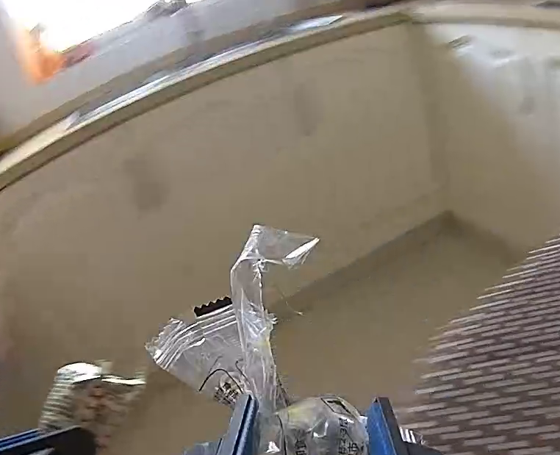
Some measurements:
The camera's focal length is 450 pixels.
1. Would the spot at pixel [130, 101] be farther from the viewpoint than the spot at pixel [359, 65]?
no
2. Find the depth of the spot at pixel [298, 16].
around 1.65 m
3. Which of these is closer to the viewer: the spot at pixel [109, 26] or the spot at pixel [360, 48]?
the spot at pixel [360, 48]
4. distance camera the spot at pixel [101, 294]
around 1.12 m
5. Guess how far the spot at pixel [156, 78] is from the lens.
around 1.35 m
6. Estimate the real-world distance between the spot at pixel [298, 16] and the spot at pixel [359, 65].
around 0.60 m
